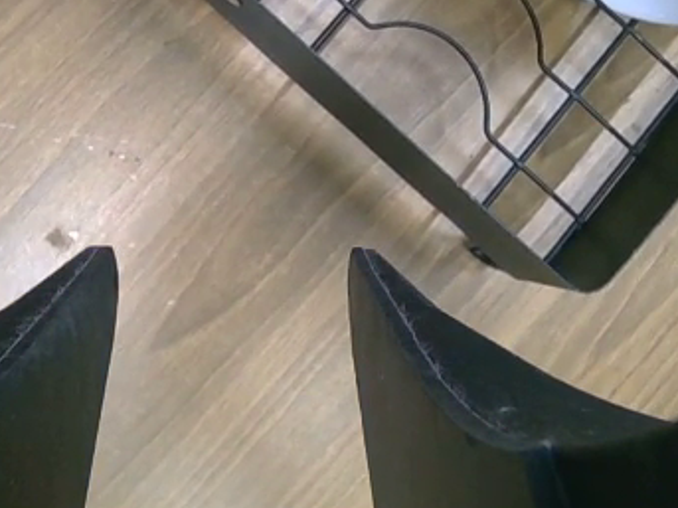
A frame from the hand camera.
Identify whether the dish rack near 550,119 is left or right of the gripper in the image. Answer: Right
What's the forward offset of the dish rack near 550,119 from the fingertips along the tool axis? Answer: 140 mm
